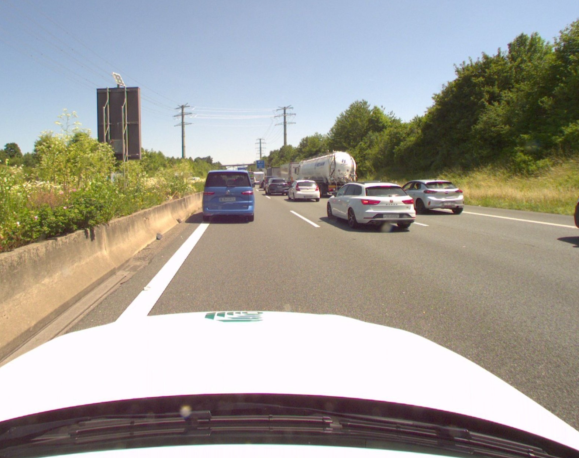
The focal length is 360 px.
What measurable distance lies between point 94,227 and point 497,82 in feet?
120

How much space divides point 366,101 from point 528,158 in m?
42.6

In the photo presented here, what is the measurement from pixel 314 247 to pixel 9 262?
6051 millimetres

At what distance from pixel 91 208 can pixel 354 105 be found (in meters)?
70.4

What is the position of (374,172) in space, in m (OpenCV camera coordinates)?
(11.90, -8.27, 54.02)

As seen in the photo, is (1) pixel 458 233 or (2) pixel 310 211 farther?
(2) pixel 310 211

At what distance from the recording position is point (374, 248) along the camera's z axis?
27.0 ft

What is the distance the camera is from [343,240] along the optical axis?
925 centimetres

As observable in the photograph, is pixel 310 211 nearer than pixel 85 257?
No

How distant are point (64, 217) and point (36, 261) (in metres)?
0.75

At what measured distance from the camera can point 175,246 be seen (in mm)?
8036

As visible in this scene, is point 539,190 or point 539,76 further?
point 539,76

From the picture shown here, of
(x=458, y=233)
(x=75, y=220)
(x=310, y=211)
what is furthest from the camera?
(x=310, y=211)

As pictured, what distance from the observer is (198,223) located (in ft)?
40.5

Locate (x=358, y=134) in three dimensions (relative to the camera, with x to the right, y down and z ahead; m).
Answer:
(11.93, -16.80, 65.50)

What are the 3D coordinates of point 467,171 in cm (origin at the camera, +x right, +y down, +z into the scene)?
(1447, -491, 3243)

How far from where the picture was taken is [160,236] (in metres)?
8.86

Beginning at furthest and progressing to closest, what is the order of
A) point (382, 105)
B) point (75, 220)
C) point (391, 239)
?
1. point (382, 105)
2. point (391, 239)
3. point (75, 220)

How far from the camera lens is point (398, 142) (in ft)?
160

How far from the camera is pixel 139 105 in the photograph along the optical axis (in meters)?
9.54

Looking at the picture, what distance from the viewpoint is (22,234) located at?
3620 millimetres

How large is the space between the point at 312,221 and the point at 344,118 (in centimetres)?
6475

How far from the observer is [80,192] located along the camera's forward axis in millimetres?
5292
